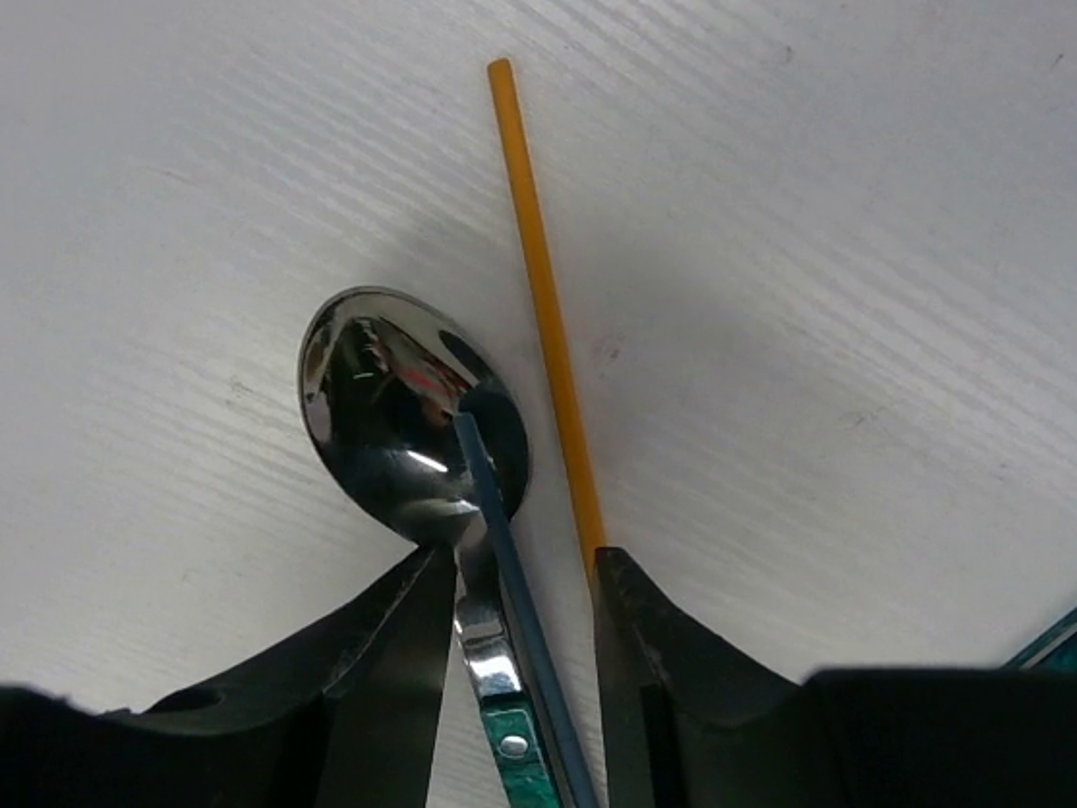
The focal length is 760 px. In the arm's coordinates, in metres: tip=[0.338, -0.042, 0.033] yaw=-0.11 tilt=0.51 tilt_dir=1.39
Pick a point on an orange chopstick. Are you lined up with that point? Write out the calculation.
Orange chopstick: at (586, 513)
Going straight down, the gripper lands at: (519, 545)
Error right in the picture ≈ 0.015 m
Error up in the picture ≈ 0.005 m
Picture right, in the arm's axes = (cos(yaw), sin(yaw)) = (cos(-0.11), sin(-0.11)) = (0.994, -0.110)
Picture up, in the arm's axes = (-sin(yaw), cos(yaw)) = (0.110, 0.994)
Move = error right × picture right + error up × picture up = 0.015 × (0.994, -0.110) + 0.005 × (0.110, 0.994) = (0.015, 0.003) m
Goal = tip + move = (0.338, -0.042) + (0.015, 0.003) = (0.353, -0.039) m
Distance to move = √(0.015² + 0.003²) = 0.015 m
Lined up (within 0.02 m)? 0.015 < 0.02, so yes
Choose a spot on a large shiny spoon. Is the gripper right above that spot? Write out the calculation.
Large shiny spoon: at (389, 372)
Going straight down, the gripper lands at: (519, 545)
Error right in the picture ≈ -0.023 m
Error up in the picture ≈ 0.038 m
Picture right, in the arm's axes = (cos(yaw), sin(yaw)) = (cos(-0.11), sin(-0.11)) = (0.994, -0.110)
Picture up, in the arm's axes = (-sin(yaw), cos(yaw)) = (0.110, 0.994)
Move = error right × picture right + error up × picture up = -0.023 × (0.994, -0.110) + 0.038 × (0.110, 0.994) = (-0.019, 0.040) m
Goal = tip + move = (0.338, -0.042) + (-0.019, 0.040) = (0.319, -0.002) m
Distance to move = √((-0.019)² + 0.040²) = 0.044 m
Lined up (within 0.02 m)? 0.044 ≥ 0.02, so no
